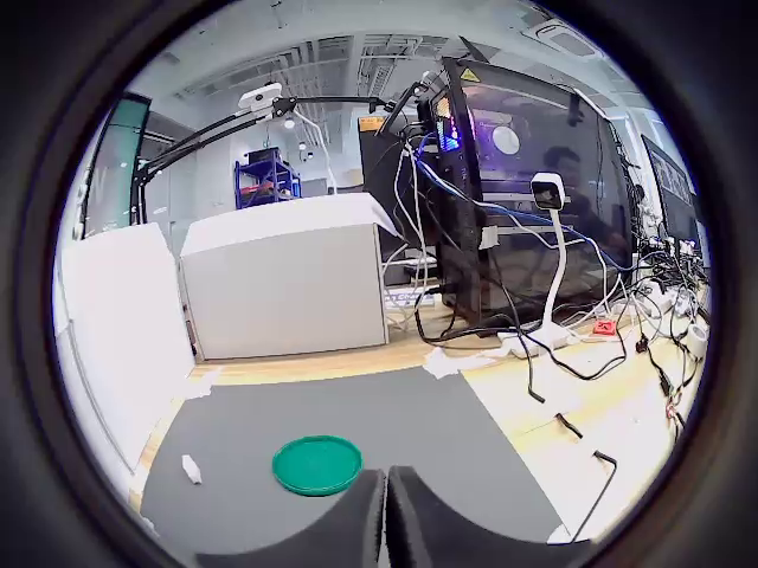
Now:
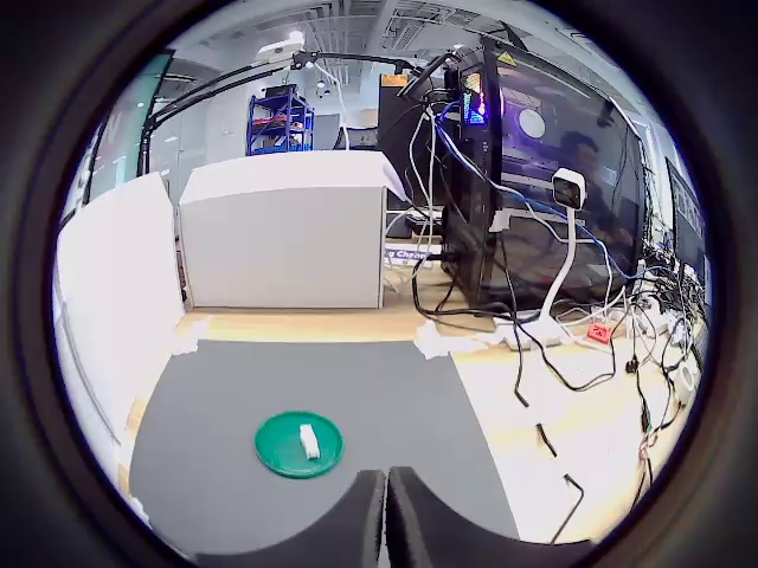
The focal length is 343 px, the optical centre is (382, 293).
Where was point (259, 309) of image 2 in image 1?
[270, 357]
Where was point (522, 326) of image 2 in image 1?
[527, 334]
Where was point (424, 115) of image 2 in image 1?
[404, 152]
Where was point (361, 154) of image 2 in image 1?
[349, 196]
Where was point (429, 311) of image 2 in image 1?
[434, 339]
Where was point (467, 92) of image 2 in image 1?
[439, 120]
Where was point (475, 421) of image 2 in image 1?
[493, 423]
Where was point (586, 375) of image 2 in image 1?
[598, 364]
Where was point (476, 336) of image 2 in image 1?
[484, 353]
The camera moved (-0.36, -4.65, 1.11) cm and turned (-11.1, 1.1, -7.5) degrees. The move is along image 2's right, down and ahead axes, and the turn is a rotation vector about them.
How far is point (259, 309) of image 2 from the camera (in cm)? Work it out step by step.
Match in image 1: (270, 357)
Lens distortion: too large to triangulate
Estimated depth ≈ 51.6 cm
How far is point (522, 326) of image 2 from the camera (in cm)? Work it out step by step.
Match in image 1: (527, 334)
Lens distortion: too large to triangulate
Estimated depth ≈ 45.2 cm
